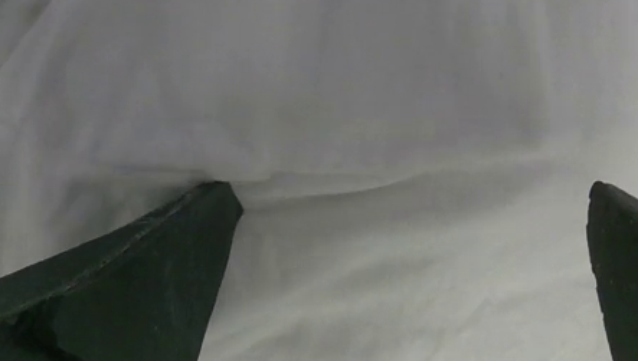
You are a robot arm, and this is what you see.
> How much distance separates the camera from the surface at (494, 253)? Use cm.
about 18.2 cm
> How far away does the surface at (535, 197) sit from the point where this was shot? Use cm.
about 17.4 cm
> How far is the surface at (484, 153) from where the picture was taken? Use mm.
about 162 mm
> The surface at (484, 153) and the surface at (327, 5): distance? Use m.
about 0.059 m
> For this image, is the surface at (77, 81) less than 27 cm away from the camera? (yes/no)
yes
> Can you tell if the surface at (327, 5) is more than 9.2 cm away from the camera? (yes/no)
yes
